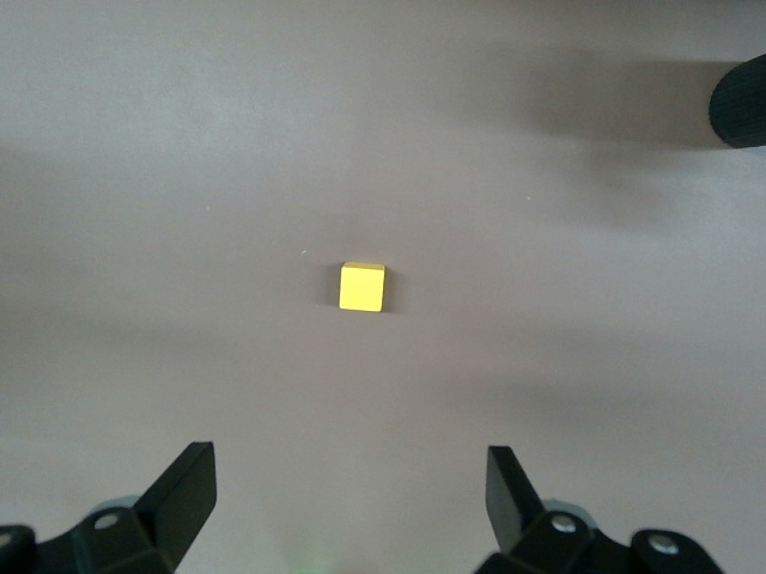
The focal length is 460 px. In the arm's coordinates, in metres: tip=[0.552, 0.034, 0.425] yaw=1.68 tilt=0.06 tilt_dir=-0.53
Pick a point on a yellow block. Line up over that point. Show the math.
Yellow block: at (363, 280)
Spot straight below the gripper: (386, 279)
Offset right in the picture ≈ -0.027 m
Offset up in the picture ≈ 0.006 m
Picture right, in the arm's axes = (cos(yaw), sin(yaw)) = (cos(1.68), sin(1.68)) = (-0.109, 0.994)
Picture up, in the arm's axes = (-sin(yaw), cos(yaw)) = (-0.994, -0.109)
Move = offset right × picture right + offset up × picture up = -0.027 × (-0.109, 0.994) + 0.006 × (-0.994, -0.109) = (-0.003, -0.027) m
Target = tip + move = (0.552, 0.034) + (-0.003, -0.027) = (0.549, 0.007) m
Distance to move = √((-0.003)² + (-0.027)²) = 0.027 m
Lined up already (within 0.02 m)? 0.027 ≥ 0.02, so no
